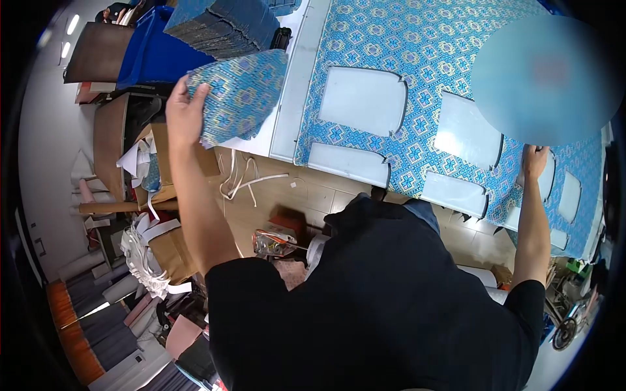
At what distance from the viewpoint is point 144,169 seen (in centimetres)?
146.8

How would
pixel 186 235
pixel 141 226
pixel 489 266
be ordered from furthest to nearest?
1. pixel 141 226
2. pixel 489 266
3. pixel 186 235

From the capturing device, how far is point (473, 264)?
1182 millimetres

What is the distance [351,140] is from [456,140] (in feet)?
0.93

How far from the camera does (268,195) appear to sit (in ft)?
5.32

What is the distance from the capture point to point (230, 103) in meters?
0.33

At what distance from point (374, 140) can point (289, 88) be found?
278 mm

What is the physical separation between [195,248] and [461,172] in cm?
62.8

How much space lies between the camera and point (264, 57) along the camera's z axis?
0.964 ft

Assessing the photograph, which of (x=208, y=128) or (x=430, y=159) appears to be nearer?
(x=208, y=128)

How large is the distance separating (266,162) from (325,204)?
22.82 inches

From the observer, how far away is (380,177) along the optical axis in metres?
0.49

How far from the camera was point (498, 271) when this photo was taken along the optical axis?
3.304ft

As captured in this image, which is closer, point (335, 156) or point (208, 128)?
point (208, 128)

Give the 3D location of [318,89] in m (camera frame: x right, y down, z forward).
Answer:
(0.014, -0.274, 0.483)

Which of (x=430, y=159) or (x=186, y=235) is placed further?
(x=430, y=159)

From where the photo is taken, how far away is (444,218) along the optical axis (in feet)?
3.92

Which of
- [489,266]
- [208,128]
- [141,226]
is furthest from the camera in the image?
[141,226]

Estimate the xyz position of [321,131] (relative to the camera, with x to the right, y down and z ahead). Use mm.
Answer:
(21, -160, 504)

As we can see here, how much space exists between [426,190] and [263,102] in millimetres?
444

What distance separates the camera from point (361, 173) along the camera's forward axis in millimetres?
508

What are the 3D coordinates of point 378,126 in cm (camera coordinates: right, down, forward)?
(16.4, -16.6, 46.5)

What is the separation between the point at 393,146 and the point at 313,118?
218mm
